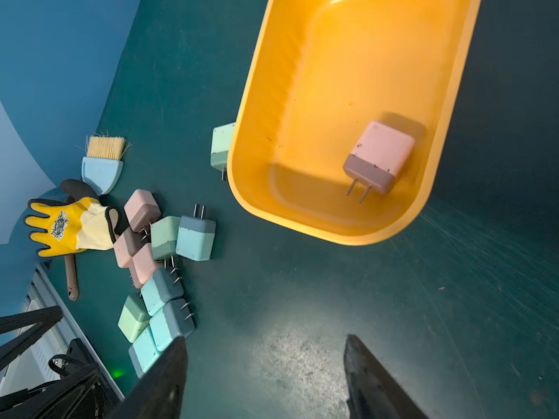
If the gripper were to line up with the pink plug, would it shift left or right? Answer: Right
Estimate the vertical offset, in the end effector's frame, from the end-effector axis to the pink plug. (in mm) Answer: Up: 34 mm
how much further does the gripper need to advance to be level with the pink plug
(in mm) Answer: 142 mm
